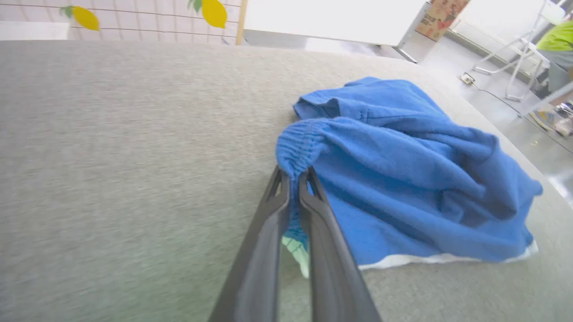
Q1. the spot at pixel (451, 164) or the spot at pixel (525, 62) nearer to camera
A1. The spot at pixel (451, 164).

Q2. In terms of distance from the camera, by what margin does the spot at pixel (474, 120) exceed the spot at pixel (246, 155)?
A2. 0.192 meters.

Q3. The spot at pixel (191, 105) or the spot at pixel (292, 74): which one is farther away from the camera?
A3. The spot at pixel (292, 74).

